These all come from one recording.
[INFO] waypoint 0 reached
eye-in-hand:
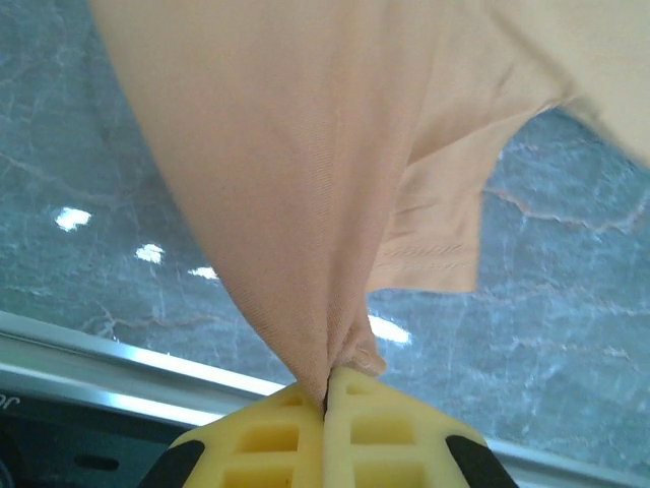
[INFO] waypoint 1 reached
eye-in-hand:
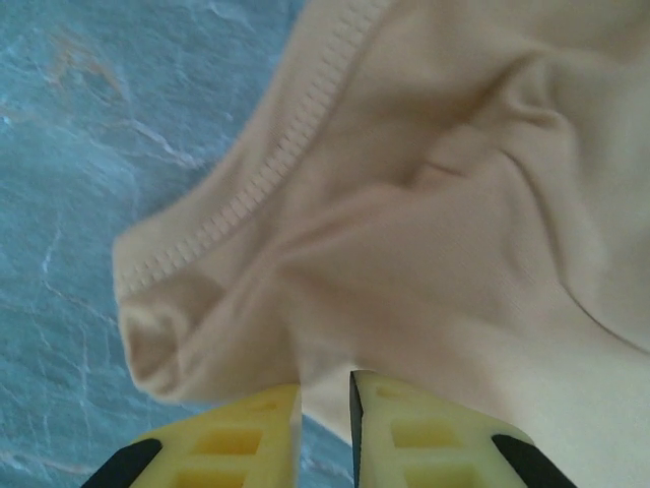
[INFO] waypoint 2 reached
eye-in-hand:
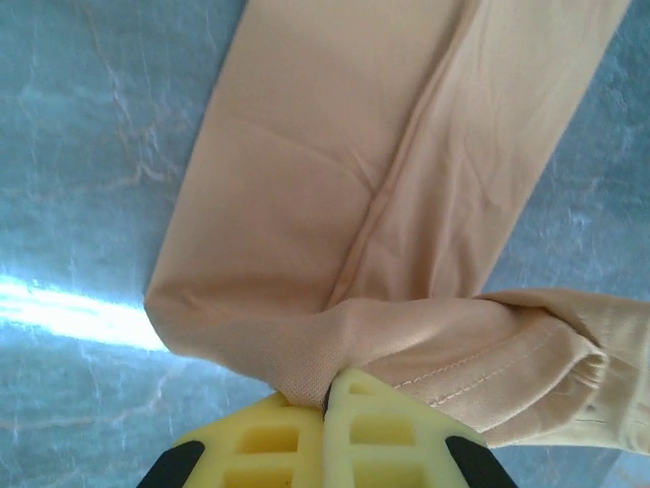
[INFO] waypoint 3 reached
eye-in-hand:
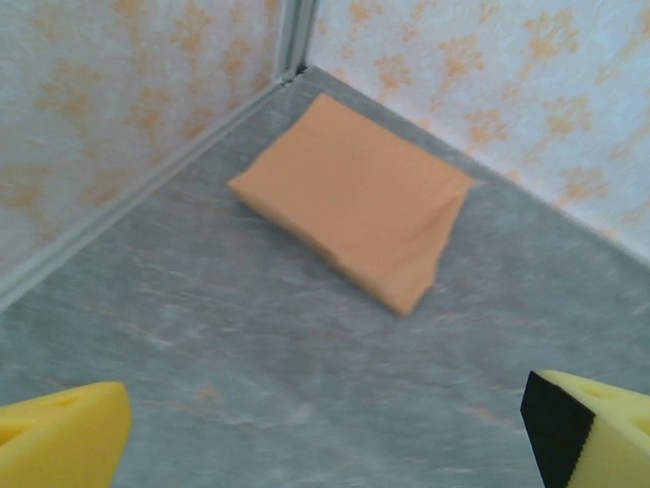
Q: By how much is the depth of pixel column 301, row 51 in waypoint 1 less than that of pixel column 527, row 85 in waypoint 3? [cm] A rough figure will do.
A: 38
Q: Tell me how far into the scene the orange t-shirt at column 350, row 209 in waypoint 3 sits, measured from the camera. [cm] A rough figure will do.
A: 40
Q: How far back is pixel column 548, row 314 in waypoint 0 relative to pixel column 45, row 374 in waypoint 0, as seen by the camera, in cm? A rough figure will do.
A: 4
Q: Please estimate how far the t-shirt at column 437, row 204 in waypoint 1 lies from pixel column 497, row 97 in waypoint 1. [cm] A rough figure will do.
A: 2
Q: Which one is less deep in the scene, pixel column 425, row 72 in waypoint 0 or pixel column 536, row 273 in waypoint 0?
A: pixel column 425, row 72 in waypoint 0
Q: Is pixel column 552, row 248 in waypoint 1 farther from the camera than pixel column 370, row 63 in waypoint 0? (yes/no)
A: no
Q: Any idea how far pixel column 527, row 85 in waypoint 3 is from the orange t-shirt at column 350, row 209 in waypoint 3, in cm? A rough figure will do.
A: 26
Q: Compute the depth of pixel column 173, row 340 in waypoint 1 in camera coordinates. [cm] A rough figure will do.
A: 10
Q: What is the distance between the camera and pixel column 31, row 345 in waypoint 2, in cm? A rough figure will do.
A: 17
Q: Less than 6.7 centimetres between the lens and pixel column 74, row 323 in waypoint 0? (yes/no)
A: no
